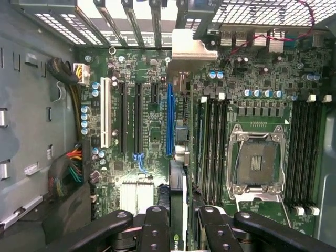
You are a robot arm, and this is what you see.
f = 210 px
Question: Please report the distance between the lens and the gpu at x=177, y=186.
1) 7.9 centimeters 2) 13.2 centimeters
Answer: 2

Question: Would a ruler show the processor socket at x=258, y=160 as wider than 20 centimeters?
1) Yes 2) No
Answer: 2

